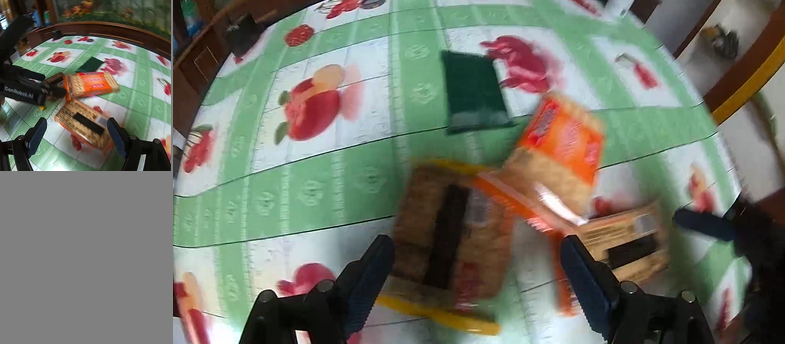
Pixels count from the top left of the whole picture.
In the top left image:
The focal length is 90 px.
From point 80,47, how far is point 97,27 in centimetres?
79.4

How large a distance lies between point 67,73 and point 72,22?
111.9 cm

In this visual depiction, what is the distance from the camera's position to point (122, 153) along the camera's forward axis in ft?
0.204

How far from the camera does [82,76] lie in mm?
200

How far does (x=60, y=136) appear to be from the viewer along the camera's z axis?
147 mm

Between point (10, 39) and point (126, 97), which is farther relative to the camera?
point (126, 97)

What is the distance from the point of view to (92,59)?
0.981 ft

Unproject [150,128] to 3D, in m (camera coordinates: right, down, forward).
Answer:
(0.136, 0.083, 0.140)

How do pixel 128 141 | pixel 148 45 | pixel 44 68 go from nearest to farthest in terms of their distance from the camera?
pixel 128 141 < pixel 44 68 < pixel 148 45

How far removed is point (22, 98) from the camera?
9.3cm

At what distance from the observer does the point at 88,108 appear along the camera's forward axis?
162 mm

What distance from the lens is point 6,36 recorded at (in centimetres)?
6.7

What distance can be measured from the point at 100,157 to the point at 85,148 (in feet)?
0.104

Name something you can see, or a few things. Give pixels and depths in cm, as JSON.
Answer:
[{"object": "orange-edged pack", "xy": [85, 125], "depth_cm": 14.0}, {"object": "orange cracker pack", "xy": [93, 84], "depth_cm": 18.7}, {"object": "dark green pack", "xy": [90, 63], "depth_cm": 28.3}]

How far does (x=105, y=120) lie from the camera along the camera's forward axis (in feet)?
0.474

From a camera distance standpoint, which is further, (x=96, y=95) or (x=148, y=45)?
(x=148, y=45)

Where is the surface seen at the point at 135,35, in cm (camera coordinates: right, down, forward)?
(56.8, -56.1, 81.6)

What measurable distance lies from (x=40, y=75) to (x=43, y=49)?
11.54 inches
